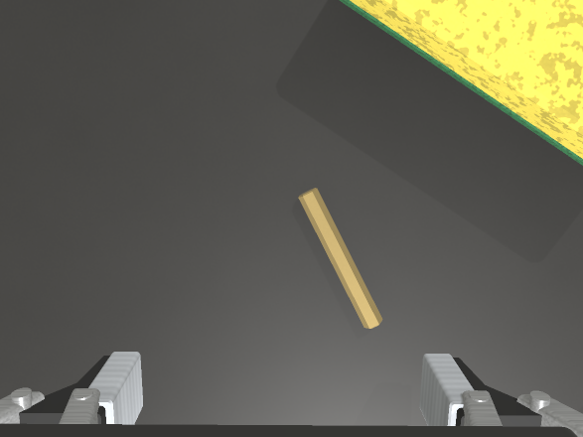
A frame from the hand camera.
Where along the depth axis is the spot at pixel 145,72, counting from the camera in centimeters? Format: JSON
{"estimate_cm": 16.0}
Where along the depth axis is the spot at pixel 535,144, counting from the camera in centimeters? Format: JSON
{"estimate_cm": 15.8}
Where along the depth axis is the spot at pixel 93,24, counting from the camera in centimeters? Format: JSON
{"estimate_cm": 15.8}
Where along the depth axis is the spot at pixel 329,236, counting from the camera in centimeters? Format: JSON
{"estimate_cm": 16.0}
